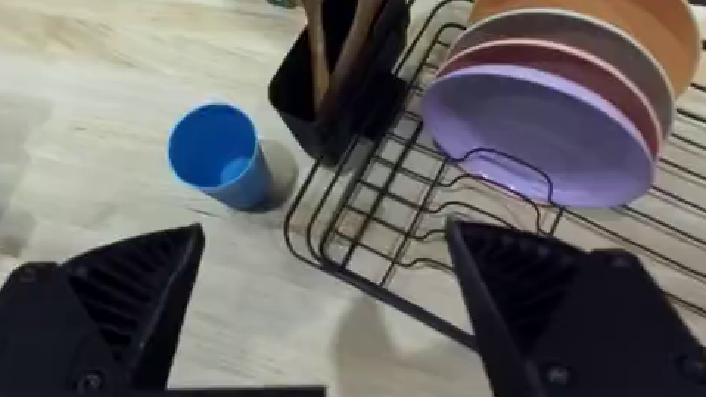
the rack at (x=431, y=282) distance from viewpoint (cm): 49.2
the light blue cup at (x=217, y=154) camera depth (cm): 51.0
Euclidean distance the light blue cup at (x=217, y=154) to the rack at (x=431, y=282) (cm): 23.3
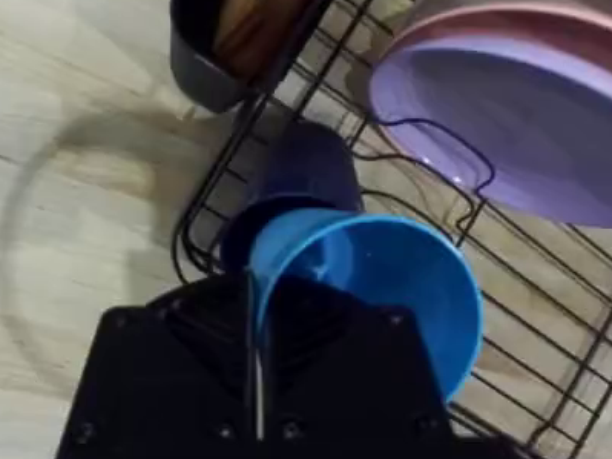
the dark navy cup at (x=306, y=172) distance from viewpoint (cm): 29.1
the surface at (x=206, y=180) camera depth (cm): 35.5
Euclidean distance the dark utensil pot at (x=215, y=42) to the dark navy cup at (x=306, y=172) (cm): 8.1
